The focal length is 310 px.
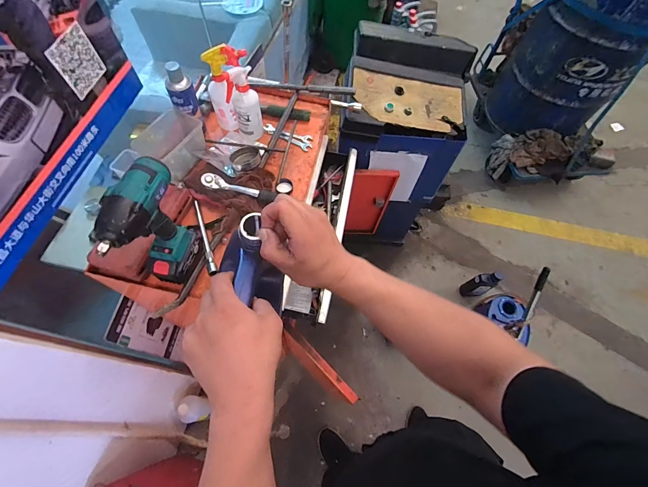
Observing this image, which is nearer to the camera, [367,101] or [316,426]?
[367,101]

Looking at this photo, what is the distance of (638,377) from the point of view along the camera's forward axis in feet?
4.595

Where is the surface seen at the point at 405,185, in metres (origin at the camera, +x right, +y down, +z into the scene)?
(0.337, -0.241, 1.299)

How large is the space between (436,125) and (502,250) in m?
1.015

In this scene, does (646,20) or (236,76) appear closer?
(236,76)

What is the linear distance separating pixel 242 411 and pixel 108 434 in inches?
31.40

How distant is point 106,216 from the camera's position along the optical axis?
0.475 m

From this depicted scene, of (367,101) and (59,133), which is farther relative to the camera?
(367,101)

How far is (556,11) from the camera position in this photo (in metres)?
1.373

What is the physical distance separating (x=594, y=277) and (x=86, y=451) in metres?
2.206

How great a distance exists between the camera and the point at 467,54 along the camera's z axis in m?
1.104

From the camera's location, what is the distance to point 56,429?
67.3 cm

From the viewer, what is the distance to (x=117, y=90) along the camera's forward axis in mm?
724

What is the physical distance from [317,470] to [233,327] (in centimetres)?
129.2

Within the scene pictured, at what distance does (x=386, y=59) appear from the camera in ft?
3.853

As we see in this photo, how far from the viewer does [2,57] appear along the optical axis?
0.486 metres

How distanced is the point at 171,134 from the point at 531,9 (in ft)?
6.165

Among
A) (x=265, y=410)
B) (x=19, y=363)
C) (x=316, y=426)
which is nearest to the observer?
(x=265, y=410)

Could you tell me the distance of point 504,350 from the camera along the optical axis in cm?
36.7

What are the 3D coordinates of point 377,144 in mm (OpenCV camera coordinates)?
(190, -354, 1125)

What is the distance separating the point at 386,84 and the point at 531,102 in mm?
1062

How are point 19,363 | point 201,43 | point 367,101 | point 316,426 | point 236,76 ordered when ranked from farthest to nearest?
1. point 201,43
2. point 316,426
3. point 367,101
4. point 236,76
5. point 19,363

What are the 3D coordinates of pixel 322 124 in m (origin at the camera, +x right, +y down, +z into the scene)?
(-0.004, -0.363, 0.958)
